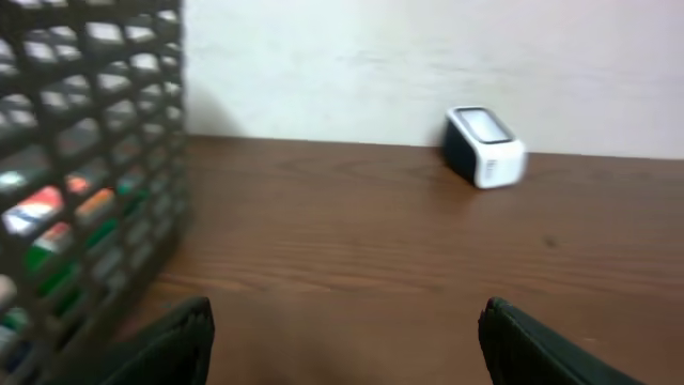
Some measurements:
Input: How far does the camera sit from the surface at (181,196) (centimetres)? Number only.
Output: 34.0
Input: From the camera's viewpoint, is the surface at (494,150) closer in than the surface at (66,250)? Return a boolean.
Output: false
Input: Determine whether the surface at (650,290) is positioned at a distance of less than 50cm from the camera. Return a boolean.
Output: true
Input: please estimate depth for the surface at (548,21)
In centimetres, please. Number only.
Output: 53.3
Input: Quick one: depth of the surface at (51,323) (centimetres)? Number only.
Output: 19.0
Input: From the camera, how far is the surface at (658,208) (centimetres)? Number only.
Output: 50.4
